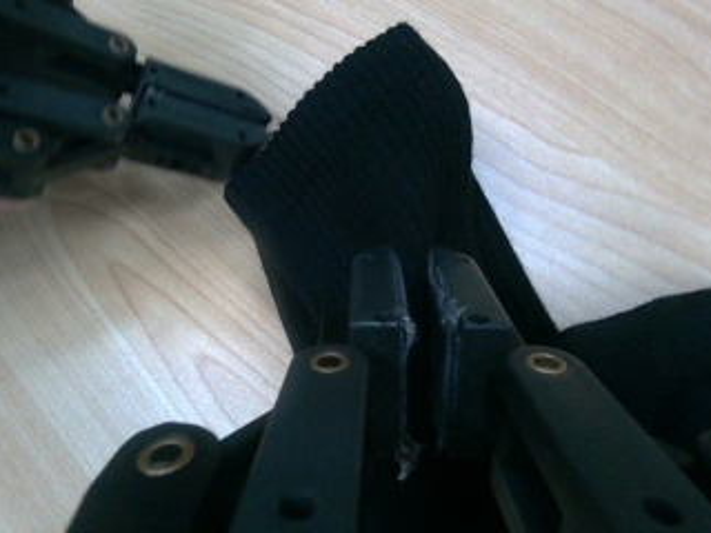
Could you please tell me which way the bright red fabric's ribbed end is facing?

The fabric is black, facing upward.

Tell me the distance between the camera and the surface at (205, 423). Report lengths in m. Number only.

0.145

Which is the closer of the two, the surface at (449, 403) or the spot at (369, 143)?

surface at (449, 403)

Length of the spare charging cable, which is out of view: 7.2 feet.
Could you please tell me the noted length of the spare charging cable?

The spare charging cable is noted as 7.2 feet long.

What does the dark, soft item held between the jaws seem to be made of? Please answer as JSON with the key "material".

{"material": "knitted fabric"}

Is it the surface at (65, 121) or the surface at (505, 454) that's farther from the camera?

surface at (65, 121)

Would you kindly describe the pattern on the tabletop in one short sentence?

The tabletop has a pale wood-grain pattern with curving lines.

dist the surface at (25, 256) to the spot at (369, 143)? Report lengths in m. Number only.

0.144

